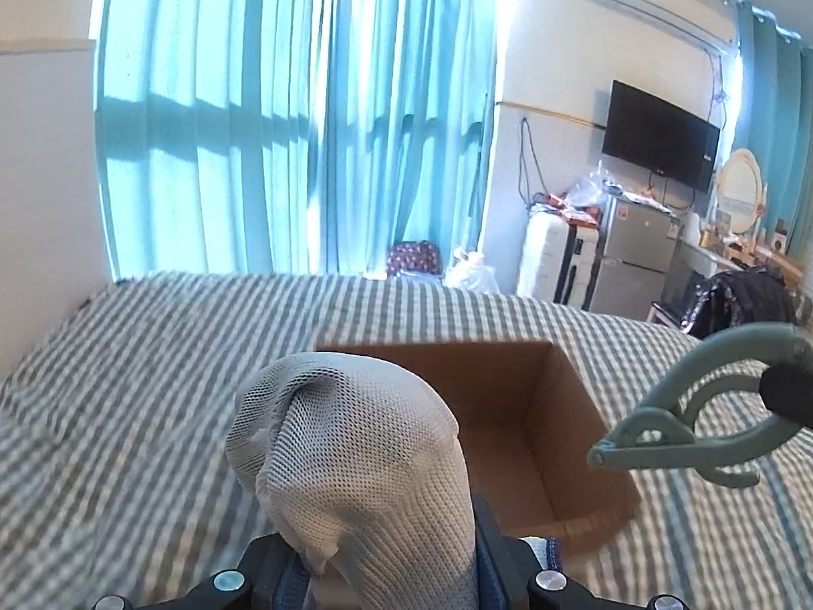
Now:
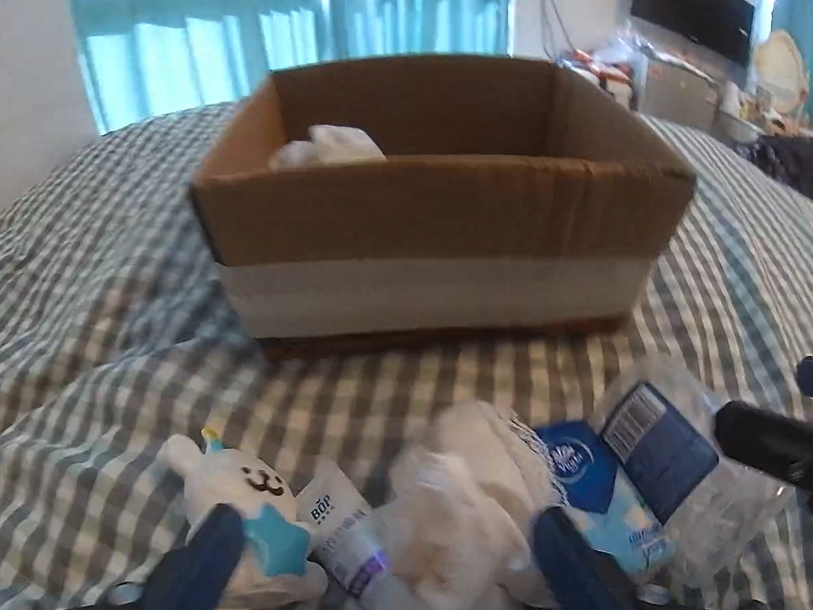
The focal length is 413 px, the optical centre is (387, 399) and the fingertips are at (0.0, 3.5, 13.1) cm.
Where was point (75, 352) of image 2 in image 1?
[158, 586]
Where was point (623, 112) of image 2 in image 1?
[596, 412]
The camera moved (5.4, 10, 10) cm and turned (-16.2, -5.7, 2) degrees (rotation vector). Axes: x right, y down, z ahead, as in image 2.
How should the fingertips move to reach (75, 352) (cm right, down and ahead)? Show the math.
Same point in image 1: (158, 586)
Lens distortion: too large to triangulate
Depth by eye ≈ 20.8 cm
Right of the camera ≈ -20.0 cm
Down from the camera ≈ -3.0 cm
From the fingertips = (right, down, depth) − fingertips = (-20.0, -3.0, 20.8) − (0.0, 3.5, 13.1) = (-20.0, -6.5, 7.7) cm
Would the fingertips close on that exact spot? no
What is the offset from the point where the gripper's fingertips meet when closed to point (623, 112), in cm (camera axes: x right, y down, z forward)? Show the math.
Same point in image 1: (596, 412)
Lens distortion: too large to triangulate
Depth by eye ≈ 16.3 cm
Right of the camera ≈ 13.4 cm
Down from the camera ≈ -16.3 cm
From the fingertips = (right, down, depth) − fingertips = (13.4, -16.3, 16.3) − (0.0, 3.5, 13.1) = (13.4, -19.8, 3.2) cm
Would the fingertips close on that exact spot? no
